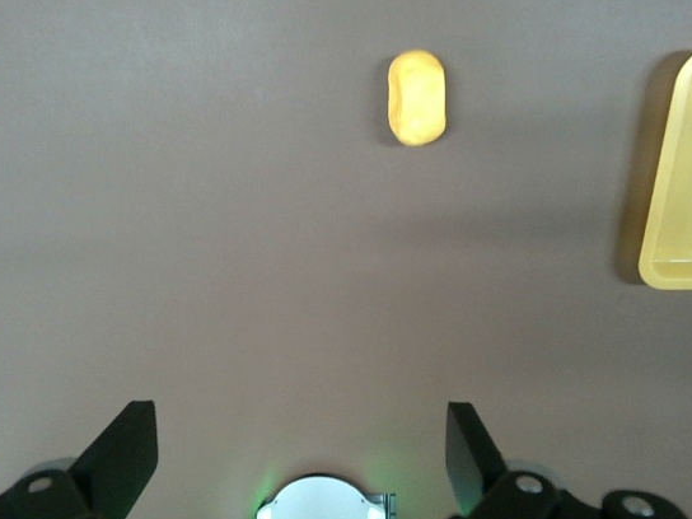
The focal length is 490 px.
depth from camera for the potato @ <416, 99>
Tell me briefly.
Measured from the camera, the potato @ <416, 99> is 18.2 in away.
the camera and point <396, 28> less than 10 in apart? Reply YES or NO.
NO
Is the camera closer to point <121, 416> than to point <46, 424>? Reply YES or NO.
YES
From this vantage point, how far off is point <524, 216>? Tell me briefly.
The camera sees point <524, 216> at a depth of 21.4 in.
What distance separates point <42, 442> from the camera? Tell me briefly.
Point <42, 442> appears at a camera distance of 26.4 in.
